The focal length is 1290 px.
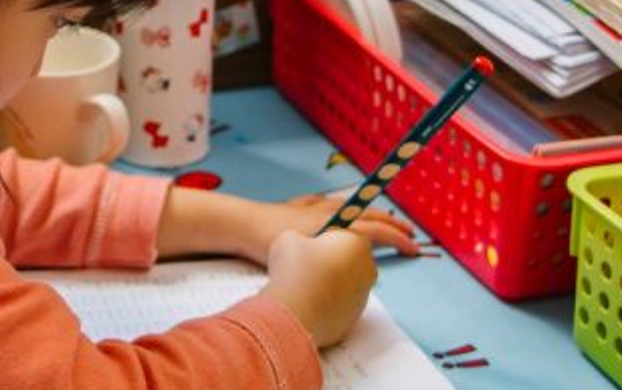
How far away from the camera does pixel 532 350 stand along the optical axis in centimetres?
82

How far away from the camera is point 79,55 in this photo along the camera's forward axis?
997 mm

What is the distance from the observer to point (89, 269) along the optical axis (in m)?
0.83

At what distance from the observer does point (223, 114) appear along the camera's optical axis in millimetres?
1139

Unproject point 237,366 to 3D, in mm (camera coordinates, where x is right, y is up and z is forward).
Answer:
(-37, -86, 655)

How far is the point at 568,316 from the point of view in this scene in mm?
863

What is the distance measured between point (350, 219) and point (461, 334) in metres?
0.10

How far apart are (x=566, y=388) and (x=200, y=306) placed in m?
0.22

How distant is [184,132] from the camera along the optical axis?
1.03 metres

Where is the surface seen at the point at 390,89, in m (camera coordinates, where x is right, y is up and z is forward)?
(0.06, 0.08, 0.97)

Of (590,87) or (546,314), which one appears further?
(590,87)

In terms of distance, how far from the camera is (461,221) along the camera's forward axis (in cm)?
90

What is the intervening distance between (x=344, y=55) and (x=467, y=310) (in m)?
0.27

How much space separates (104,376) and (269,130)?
528 millimetres

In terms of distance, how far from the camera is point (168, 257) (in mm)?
852

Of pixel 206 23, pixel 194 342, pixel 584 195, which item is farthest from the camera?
pixel 206 23

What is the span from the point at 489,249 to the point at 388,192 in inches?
5.5

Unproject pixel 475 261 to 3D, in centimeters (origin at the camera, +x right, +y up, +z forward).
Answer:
(11, -4, 90)

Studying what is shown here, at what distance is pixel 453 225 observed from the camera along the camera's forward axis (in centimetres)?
92

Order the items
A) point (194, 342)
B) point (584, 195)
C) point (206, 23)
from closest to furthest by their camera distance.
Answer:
point (194, 342)
point (584, 195)
point (206, 23)

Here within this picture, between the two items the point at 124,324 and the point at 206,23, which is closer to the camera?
the point at 124,324
